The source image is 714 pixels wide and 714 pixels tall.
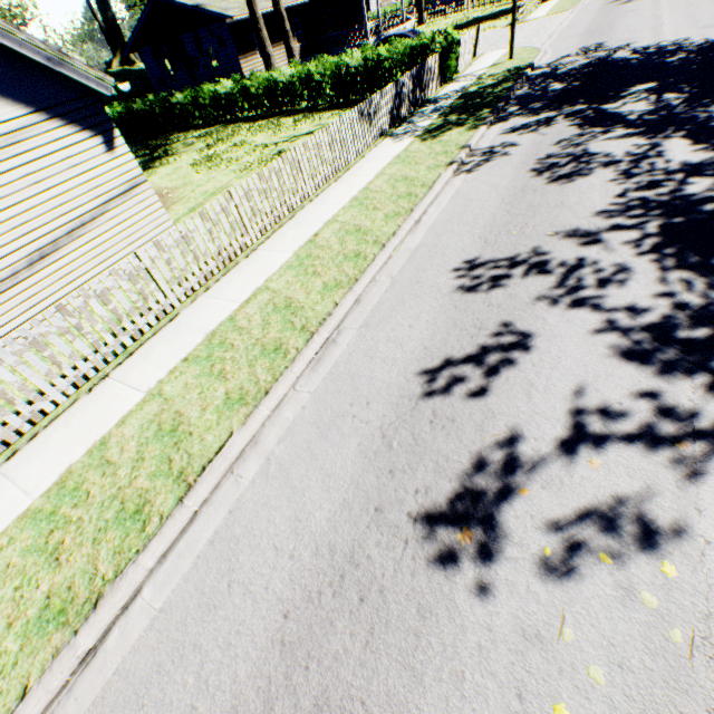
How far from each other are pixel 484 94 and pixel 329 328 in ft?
43.8

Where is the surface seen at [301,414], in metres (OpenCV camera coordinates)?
(-0.72, 0.74, 4.62)

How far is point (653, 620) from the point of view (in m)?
2.57

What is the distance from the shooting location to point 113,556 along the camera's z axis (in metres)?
3.69

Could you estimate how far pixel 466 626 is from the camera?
2771mm

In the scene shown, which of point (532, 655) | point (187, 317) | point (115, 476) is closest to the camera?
point (532, 655)

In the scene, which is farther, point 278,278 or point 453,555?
point 278,278

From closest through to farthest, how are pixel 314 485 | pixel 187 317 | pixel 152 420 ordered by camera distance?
pixel 314 485, pixel 152 420, pixel 187 317

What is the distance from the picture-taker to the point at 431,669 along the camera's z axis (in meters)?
2.64

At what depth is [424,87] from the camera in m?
14.6

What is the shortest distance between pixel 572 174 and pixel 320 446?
786 centimetres

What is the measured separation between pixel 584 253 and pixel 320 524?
559cm

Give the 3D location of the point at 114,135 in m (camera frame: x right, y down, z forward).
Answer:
(-5.54, -5.05, 8.15)

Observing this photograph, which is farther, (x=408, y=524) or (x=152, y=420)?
(x=152, y=420)

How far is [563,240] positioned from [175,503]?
691 centimetres

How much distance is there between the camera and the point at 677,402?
3662 mm

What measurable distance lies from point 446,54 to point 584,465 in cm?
1838

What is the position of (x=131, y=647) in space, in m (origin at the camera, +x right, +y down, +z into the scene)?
(-2.01, 2.59, 3.18)

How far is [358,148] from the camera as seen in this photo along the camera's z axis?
37.7ft

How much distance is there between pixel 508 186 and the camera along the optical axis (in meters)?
7.90

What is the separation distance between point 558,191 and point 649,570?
6987mm

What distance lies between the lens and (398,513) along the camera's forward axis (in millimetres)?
3480

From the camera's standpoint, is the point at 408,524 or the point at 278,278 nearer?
the point at 408,524
